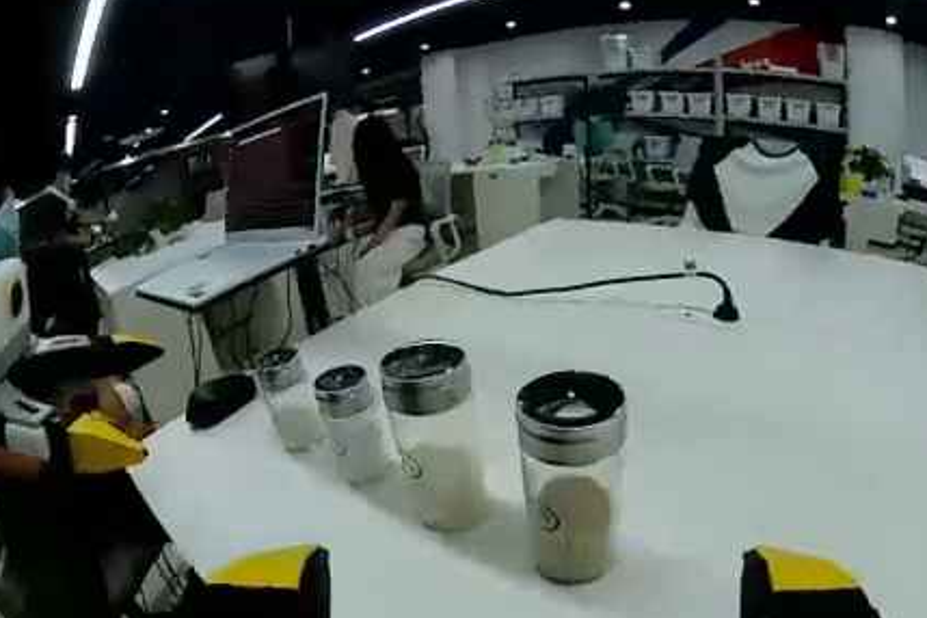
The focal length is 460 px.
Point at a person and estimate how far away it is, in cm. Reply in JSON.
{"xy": [379, 206], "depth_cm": 207.4}
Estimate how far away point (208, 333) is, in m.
1.68
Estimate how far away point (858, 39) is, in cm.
293.1
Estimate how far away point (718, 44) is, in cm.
386.7
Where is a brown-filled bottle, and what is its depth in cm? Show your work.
Location: (569, 476)
Endpoints: (521, 477), (621, 477)
Span in the image = 621 - 521 = 100 px
Physical span ≈ 5.1 cm
Depth = focal length · physical span / span in the image = 460 · 5.1 / 100 = 23.5 cm
